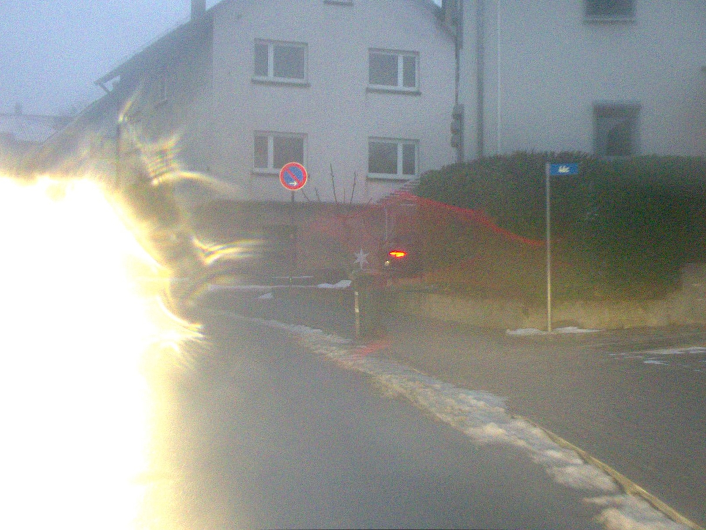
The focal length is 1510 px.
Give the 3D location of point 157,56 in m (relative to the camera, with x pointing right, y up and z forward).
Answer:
(-6.93, 7.36, 53.75)

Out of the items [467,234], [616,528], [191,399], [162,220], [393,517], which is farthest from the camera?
[162,220]

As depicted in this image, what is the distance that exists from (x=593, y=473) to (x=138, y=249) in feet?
133

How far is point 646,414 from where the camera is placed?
12.0 metres

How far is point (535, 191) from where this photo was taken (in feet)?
68.8

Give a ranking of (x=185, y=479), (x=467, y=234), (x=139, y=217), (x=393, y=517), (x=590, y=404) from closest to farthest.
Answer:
(x=393, y=517) → (x=185, y=479) → (x=590, y=404) → (x=467, y=234) → (x=139, y=217)

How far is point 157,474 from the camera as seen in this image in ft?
32.2

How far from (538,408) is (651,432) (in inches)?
83.3

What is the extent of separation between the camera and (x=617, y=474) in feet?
30.7

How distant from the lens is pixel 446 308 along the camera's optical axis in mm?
24958

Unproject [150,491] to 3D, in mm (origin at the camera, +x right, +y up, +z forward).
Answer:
(-1238, -1374, 9275)

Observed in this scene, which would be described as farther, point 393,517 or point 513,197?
point 513,197

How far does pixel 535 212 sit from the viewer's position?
21.1m

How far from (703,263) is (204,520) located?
45.3 ft

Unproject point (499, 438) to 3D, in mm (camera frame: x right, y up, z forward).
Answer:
(1108, -1304, 11406)

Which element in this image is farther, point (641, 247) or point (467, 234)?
point (467, 234)

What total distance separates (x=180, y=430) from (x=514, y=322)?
1082cm

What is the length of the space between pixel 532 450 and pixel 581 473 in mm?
1163

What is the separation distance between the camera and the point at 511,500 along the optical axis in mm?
9008

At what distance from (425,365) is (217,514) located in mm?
8701

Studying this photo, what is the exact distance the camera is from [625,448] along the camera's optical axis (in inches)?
407

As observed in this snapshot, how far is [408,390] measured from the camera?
1434 centimetres

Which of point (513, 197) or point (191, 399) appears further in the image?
point (513, 197)
